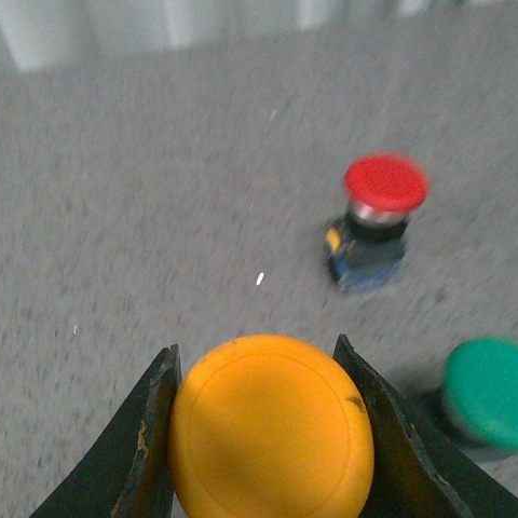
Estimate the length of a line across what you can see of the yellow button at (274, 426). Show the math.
Physical size ≈ 3.5 cm
Opposite edges: (171, 426), (369, 426)
Size in pixels = 369 − 171 = 198 px
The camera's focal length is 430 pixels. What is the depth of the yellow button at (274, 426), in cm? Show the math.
Depth = focal length × physical size / size in pixels = 430 × 3.5 / 198 = 7.6 cm
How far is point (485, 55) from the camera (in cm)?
40.4
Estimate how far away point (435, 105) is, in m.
0.36
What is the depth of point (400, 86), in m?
0.38
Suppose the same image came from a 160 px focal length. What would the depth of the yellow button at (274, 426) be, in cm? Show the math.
Depth = focal length × physical size / size in pixels = 160 × 3.5 / 198 = 2.8 cm
